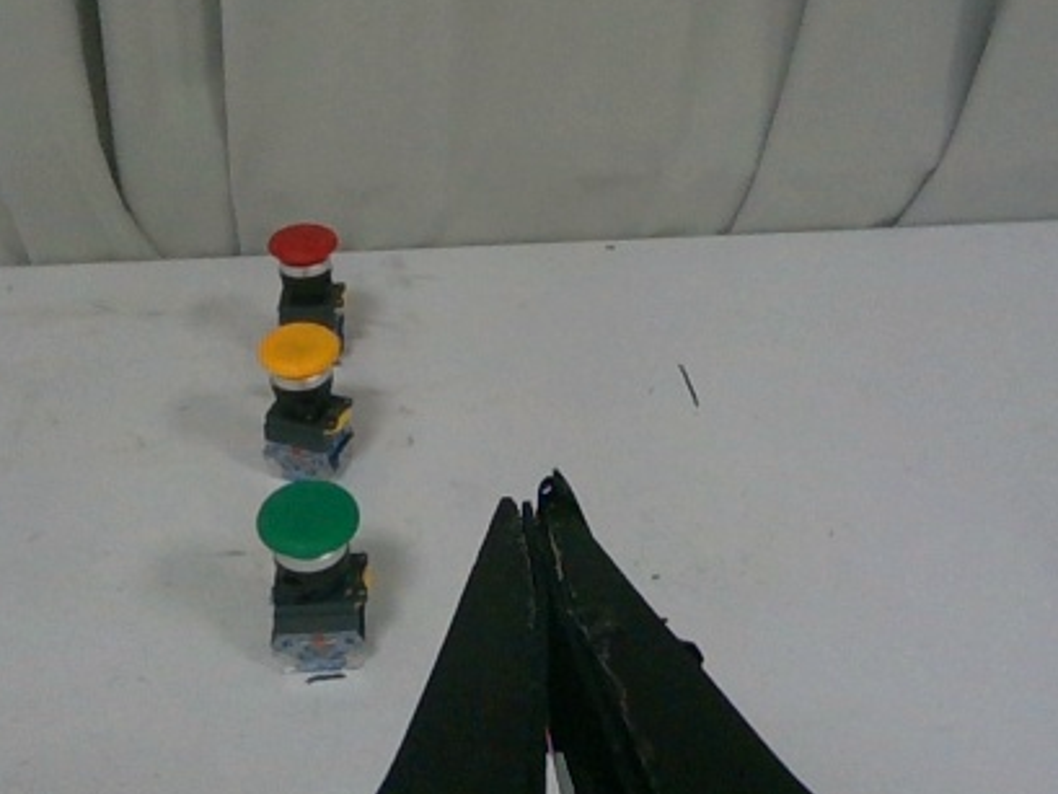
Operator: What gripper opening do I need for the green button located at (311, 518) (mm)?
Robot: 38 millimetres
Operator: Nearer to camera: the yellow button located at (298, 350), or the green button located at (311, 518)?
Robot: the green button
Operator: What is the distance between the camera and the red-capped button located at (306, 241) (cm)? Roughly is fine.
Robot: 57 centimetres
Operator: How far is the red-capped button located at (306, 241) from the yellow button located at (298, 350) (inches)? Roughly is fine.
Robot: 4 inches
